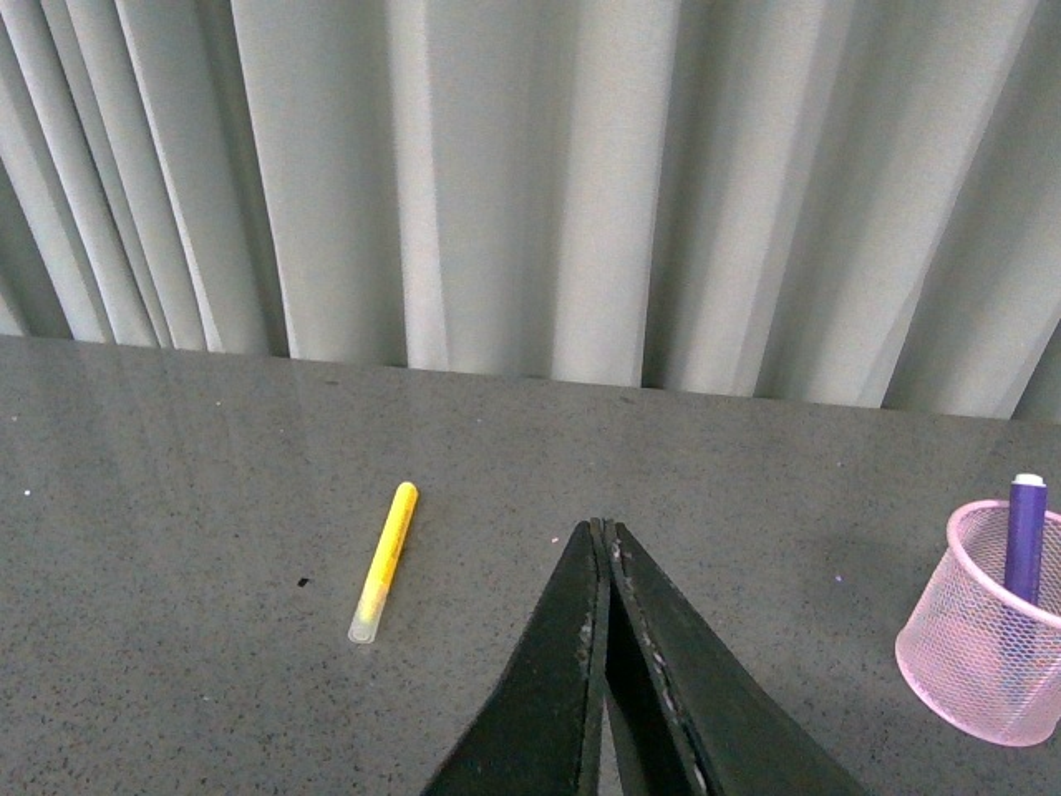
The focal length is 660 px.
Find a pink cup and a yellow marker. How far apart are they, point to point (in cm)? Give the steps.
Pink cup: pixel (978, 650), depth ≈ 32.9 cm
Yellow marker: pixel (388, 551), depth ≈ 42.4 cm
Gap across the image ≈ 31.7 cm
Depth gap = 42.4 - 32.9 = 9.5 cm
Straight-line distance = sqrt(gap across the image^2 + depth gap^2) = sqrt(31.7^2 + 9.5^2) = 33.1 cm
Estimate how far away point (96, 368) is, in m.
0.637
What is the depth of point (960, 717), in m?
0.348
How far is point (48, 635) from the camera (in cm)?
37.4
